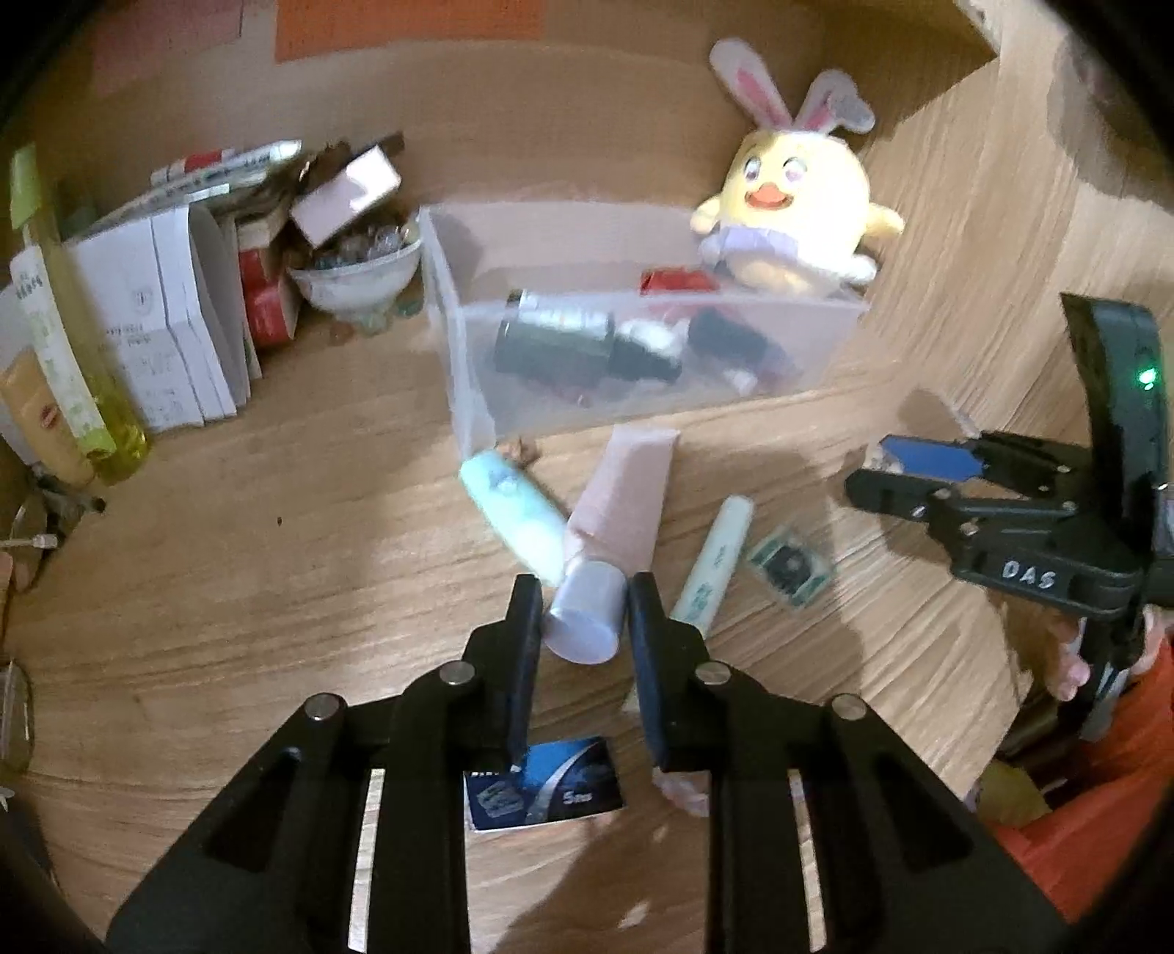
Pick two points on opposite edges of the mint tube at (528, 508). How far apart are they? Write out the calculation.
Actual span ≈ 2.6 cm
Endpoints: (497, 534), (546, 493)
Span in the image = sqrt((546 - 497)^2 + (534 - 493)^2) = 64 px
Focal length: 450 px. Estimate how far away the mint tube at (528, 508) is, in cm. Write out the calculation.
Depth = focal length * actual span / span in the image = 450 * 2.6 / 64 = 18.3 cm
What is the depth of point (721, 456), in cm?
23.1
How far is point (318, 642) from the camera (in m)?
0.139
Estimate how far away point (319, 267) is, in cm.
23.2
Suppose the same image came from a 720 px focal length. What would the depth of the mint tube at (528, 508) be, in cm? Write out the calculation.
Depth = focal length * actual span / span in the image = 720 * 2.6 / 64 = 29.2 cm
